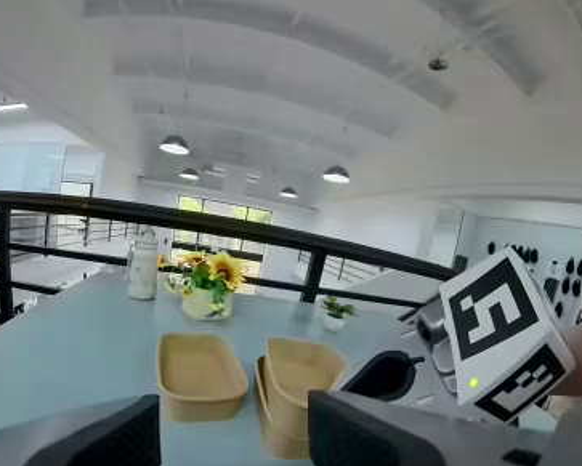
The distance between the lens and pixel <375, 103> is 163 in.
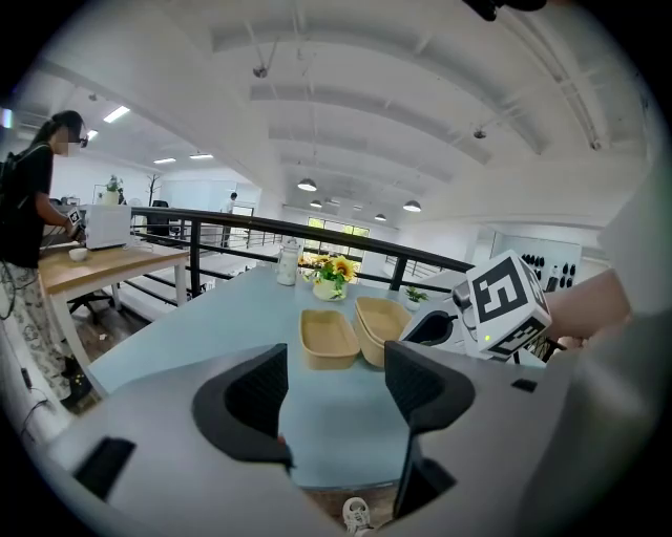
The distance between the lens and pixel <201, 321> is 11 in.
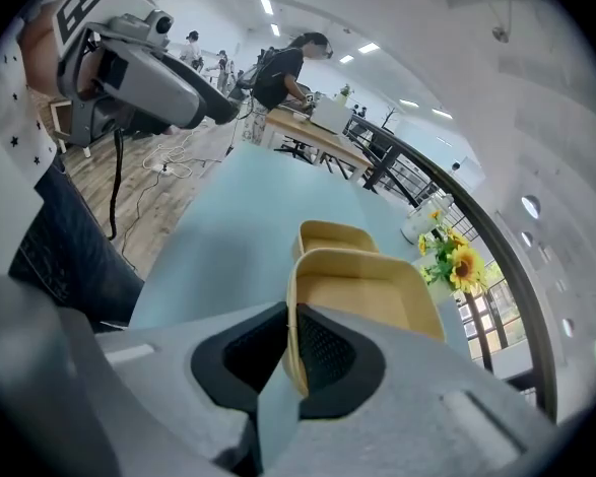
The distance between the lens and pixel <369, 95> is 142 in.
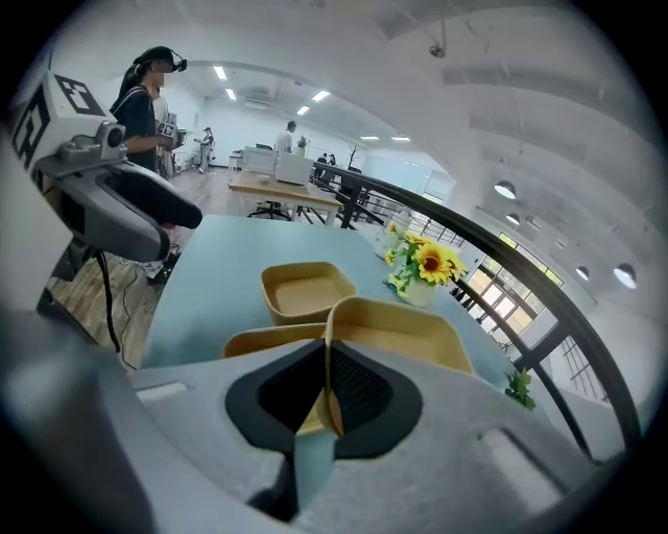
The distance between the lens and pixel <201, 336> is 7 in.
